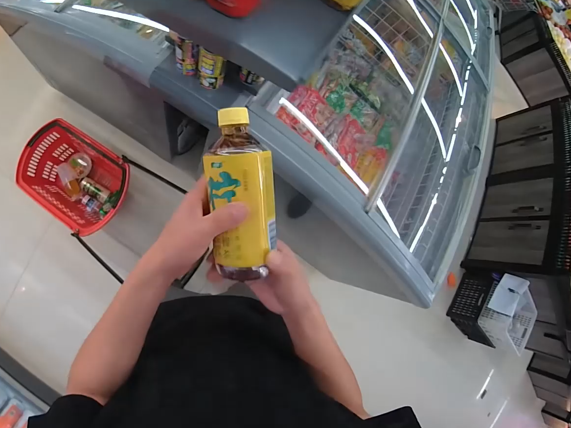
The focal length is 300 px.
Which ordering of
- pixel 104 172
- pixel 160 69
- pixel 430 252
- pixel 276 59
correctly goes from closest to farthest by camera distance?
pixel 276 59
pixel 160 69
pixel 430 252
pixel 104 172

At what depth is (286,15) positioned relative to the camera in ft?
1.19

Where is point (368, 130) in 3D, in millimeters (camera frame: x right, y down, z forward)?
(430, -416, 1433)

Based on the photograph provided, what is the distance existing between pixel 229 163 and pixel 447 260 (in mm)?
820

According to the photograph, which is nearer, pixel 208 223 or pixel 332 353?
pixel 208 223

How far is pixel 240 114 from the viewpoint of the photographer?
0.930 feet

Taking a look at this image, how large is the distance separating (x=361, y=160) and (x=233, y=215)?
1.16 meters

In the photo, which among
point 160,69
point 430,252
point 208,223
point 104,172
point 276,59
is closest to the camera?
point 208,223

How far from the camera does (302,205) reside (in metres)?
1.38

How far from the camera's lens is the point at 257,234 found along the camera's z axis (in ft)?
0.94

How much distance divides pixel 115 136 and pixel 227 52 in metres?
1.02

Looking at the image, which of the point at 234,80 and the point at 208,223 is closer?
the point at 208,223

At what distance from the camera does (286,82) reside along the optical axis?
359 millimetres

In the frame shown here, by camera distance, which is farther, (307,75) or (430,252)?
(430,252)

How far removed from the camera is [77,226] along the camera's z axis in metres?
0.90

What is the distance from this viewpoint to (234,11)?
315mm

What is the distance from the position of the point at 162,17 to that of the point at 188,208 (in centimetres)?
30.7

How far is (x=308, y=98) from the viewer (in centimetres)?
116.4

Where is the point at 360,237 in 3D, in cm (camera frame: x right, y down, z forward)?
(19.3, 5.6, 75.7)

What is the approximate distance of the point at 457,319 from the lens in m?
1.83

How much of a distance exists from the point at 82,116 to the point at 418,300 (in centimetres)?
169.0

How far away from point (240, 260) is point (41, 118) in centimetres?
167.1

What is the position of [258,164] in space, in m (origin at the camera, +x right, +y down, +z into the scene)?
(-0.024, -0.045, 0.276)
